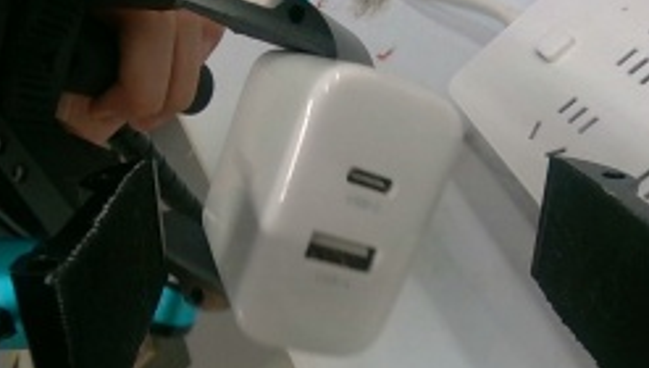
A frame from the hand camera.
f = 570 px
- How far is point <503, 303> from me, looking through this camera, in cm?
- Around 23.1cm.
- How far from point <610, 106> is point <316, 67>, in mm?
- It's about 155mm.
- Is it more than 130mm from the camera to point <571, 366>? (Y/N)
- Y
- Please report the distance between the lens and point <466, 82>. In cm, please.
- That's 25.7cm.
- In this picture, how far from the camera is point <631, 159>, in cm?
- The camera is 19.4cm from point <631, 159>.
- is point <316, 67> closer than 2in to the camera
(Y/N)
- N
